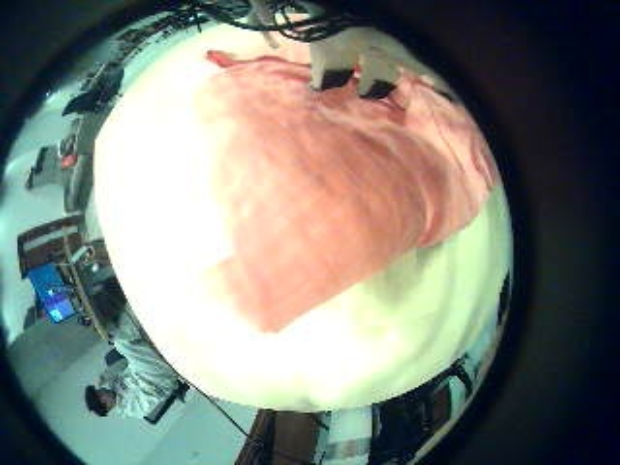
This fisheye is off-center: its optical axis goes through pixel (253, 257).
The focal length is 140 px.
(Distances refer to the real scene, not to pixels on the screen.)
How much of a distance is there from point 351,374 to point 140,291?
0.350 m

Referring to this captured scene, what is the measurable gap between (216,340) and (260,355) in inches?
2.51

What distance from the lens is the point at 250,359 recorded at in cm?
17.0

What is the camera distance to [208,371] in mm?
227

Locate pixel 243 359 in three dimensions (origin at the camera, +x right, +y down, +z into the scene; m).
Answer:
(-0.014, 0.141, 0.175)

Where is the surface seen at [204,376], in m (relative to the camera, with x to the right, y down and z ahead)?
(-0.105, 0.257, 0.246)

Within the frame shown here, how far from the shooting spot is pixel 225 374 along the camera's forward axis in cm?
20.9

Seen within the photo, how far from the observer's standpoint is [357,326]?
106mm

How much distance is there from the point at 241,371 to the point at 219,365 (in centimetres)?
3.9

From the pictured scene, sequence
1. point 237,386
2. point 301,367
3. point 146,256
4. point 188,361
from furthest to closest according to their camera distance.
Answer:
point 188,361, point 237,386, point 146,256, point 301,367

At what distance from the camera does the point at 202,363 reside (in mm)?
221

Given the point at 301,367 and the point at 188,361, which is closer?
the point at 301,367

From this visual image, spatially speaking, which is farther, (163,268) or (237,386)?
(237,386)

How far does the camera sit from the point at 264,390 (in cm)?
19.2

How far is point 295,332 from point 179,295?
0.148 metres

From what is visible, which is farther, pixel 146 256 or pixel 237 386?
pixel 237 386

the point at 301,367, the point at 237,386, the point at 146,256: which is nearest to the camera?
the point at 301,367

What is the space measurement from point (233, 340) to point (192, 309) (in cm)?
6.5

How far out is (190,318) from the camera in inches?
7.17

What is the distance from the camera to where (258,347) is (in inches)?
6.17

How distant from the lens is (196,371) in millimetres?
247

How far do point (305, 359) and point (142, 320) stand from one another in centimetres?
33.4

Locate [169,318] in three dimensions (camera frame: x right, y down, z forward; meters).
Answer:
(-0.137, 0.100, 0.205)
